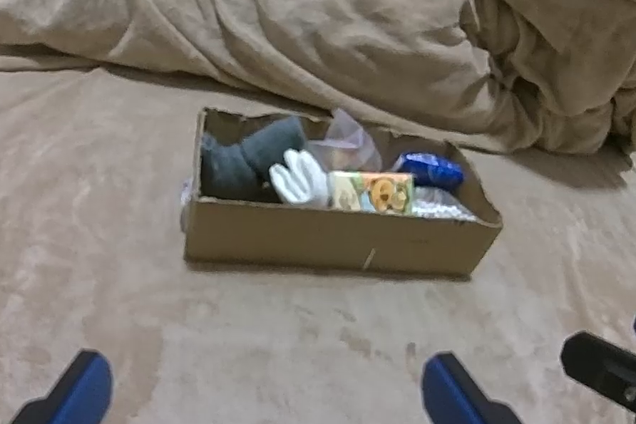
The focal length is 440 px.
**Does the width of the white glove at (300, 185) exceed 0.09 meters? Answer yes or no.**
no

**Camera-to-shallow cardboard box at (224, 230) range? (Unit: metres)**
The shallow cardboard box at (224, 230) sits 0.308 meters from the camera.

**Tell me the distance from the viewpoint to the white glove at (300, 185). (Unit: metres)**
The white glove at (300, 185) appears at a camera distance of 0.305 meters.

